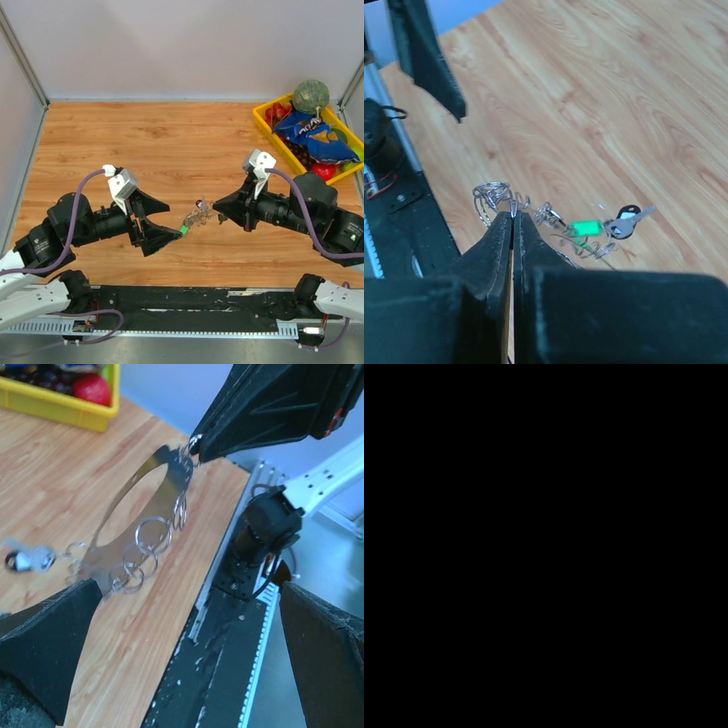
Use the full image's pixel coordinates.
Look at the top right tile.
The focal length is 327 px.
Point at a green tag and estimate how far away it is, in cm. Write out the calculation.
Position in the image: (585, 226)
Endpoints: (571, 229), (603, 226)
Span in pixels = √((603 - 571)² + (229 - 226)²) = 32 px
Physical span ≈ 4.4 cm
Distance = focal length × physical span / span in pixels = 327 × 4.4 / 32 = 45.0 cm
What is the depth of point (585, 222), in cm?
45.9
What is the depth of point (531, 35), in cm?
65.3
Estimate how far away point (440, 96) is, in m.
0.221
